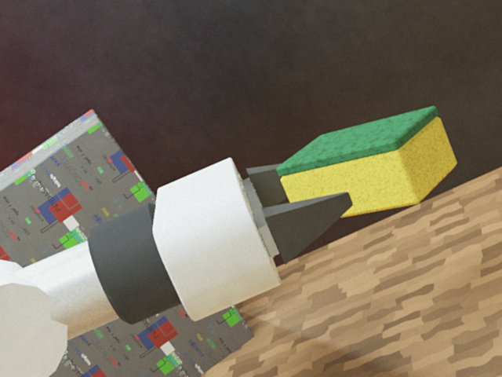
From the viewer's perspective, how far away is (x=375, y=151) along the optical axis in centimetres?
51.0

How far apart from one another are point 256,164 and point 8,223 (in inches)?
15.93

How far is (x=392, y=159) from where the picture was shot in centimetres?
50.6

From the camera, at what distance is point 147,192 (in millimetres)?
678

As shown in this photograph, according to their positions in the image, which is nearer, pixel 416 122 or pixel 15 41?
pixel 416 122

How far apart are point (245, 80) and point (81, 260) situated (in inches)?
18.57

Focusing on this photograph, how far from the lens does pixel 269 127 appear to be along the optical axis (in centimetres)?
99.4

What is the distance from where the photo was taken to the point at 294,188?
0.554 metres

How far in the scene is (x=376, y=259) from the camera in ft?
2.366

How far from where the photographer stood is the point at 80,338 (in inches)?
27.24

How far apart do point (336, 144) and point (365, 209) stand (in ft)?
0.151

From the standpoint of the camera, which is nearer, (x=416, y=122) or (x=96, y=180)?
(x=416, y=122)

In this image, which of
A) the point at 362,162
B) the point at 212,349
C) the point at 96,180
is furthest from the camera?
the point at 212,349

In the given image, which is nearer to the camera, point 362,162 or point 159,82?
point 362,162

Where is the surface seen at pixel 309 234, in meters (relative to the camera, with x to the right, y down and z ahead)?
(0.031, 0.024, 0.490)

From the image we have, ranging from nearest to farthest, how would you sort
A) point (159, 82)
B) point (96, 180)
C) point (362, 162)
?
1. point (362, 162)
2. point (96, 180)
3. point (159, 82)

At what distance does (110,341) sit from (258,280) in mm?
245

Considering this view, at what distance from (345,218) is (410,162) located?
52.7 cm

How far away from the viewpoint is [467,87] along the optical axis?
94.0 centimetres

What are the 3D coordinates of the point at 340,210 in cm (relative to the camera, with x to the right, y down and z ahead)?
(4.8, 1.2, 49.8)

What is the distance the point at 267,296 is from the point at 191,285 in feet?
0.962

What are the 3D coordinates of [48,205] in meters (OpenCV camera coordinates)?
(-0.145, 0.012, 0.662)

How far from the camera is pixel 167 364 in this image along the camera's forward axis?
0.715 m
